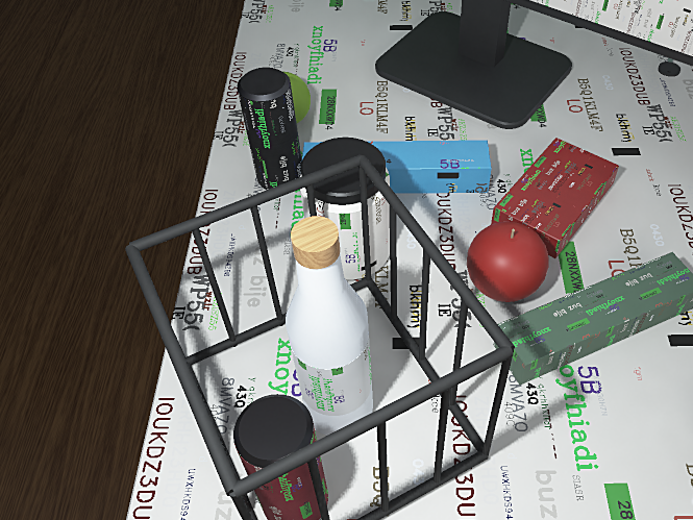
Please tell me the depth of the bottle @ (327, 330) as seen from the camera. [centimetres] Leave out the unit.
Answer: 49
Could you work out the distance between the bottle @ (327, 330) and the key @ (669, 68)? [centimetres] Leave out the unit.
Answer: 67
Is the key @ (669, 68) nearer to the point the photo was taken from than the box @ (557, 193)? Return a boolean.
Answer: False
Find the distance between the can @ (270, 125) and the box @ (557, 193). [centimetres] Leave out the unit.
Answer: 31
